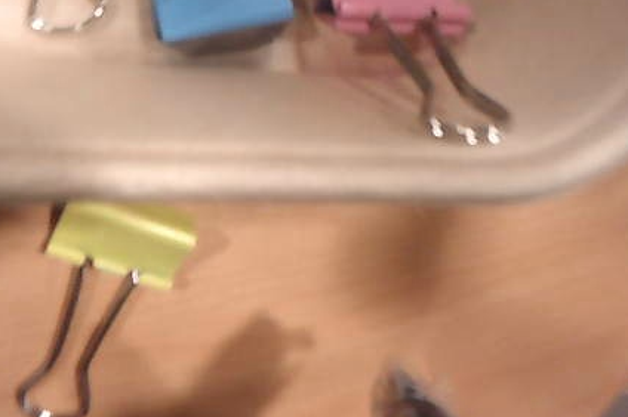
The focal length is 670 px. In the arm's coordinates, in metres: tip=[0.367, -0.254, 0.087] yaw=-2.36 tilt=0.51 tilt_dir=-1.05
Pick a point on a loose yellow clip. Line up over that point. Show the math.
Loose yellow clip: at (117, 243)
Spot straight below the gripper: (158, 294)
Error right in the image ≈ -0.009 m
Error up in the image ≈ 0.011 m
Image right, in the arm's axes = (cos(yaw), sin(yaw)) = (cos(-2.36), sin(-2.36)) = (-0.710, -0.704)
Image up, in the arm's axes = (-sin(yaw), cos(yaw)) = (0.704, -0.710)
Move = error right · image right + error up · image up = -0.009 · (-0.710, -0.704) + 0.011 · (0.704, -0.710) = (0.014, -0.001) m
New position = tip + move = (0.367, -0.254) + (0.014, -0.001) = (0.381, -0.255) m
Distance to move = √(0.014² + (-0.001)²) = 0.014 m
Lined up to begin with (within 0.02 m)? 0.014 < 0.02, so yes
